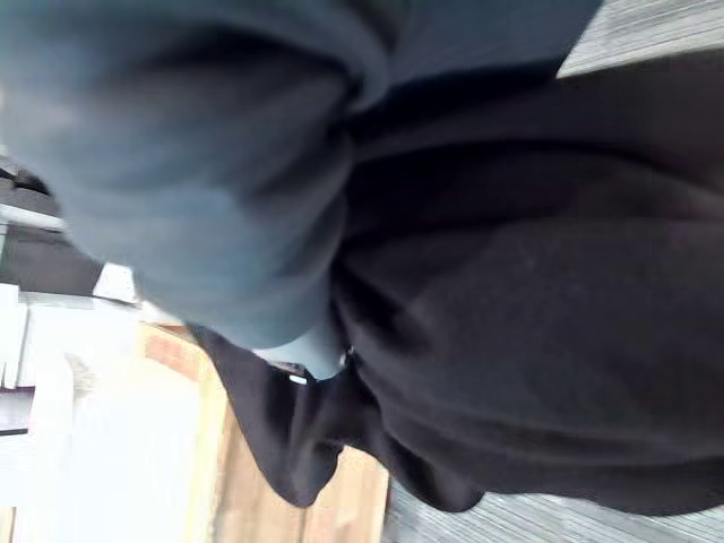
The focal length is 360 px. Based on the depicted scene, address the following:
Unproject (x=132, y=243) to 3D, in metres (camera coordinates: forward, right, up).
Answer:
(0.072, -0.042, 0.009)

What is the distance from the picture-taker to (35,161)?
65 millimetres

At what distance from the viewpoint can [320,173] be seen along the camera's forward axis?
72mm

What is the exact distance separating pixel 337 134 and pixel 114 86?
1.58 inches

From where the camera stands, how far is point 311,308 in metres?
0.095

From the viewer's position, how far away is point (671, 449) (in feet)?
0.319

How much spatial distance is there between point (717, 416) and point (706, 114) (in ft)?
0.265

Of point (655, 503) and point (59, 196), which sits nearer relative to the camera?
point (59, 196)

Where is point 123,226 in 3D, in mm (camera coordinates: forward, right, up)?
(68, -42, 12)

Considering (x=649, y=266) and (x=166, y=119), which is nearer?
(x=166, y=119)

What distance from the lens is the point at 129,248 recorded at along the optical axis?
73mm

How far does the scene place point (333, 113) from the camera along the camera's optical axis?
6.8 centimetres

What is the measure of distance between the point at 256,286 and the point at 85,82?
4.7cm

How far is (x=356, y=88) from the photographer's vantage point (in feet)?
0.236

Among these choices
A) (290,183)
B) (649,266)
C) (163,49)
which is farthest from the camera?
(649,266)

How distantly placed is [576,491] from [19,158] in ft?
0.564

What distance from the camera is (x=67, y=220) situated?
74 mm

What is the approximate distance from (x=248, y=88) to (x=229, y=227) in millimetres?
24

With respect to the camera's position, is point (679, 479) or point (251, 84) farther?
point (679, 479)

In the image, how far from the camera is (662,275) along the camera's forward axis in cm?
9.3

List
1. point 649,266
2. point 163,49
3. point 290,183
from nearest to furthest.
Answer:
point 163,49
point 290,183
point 649,266

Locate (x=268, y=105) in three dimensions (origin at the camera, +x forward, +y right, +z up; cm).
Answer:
(5.5, -1.2, 2.8)

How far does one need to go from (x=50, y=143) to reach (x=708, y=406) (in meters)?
0.157
